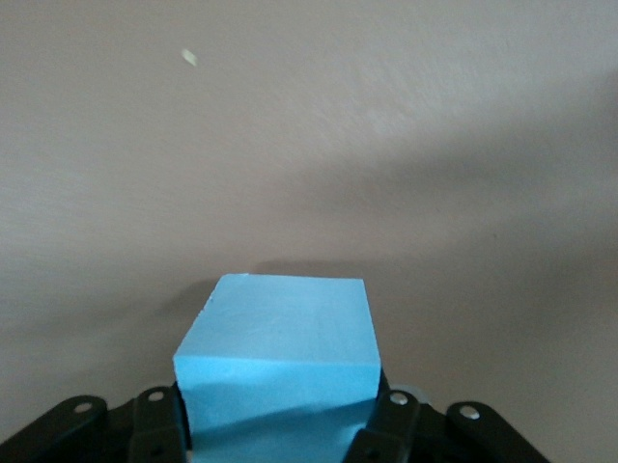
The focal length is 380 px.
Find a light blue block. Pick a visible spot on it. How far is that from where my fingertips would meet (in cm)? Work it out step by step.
Where the fingertips would meet: at (288, 377), depth ≈ 16.4 cm
Light blue block: at (277, 359), depth ≈ 10.6 cm
Forward = object depth - fingertip depth = 10.6 - 16.4 = -5.8 cm
Right of the fingertips ≈ 0.1 cm
Down from the fingertips ≈ -2.7 cm
Total distance = sqrt(forward^2 + right^2 + down^2) = sqrt((-5.8)^2 + 0.1^2 + (-2.7)^2) = 6.4 cm
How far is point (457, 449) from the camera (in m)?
0.10
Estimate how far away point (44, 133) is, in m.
0.17
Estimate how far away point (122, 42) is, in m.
0.17
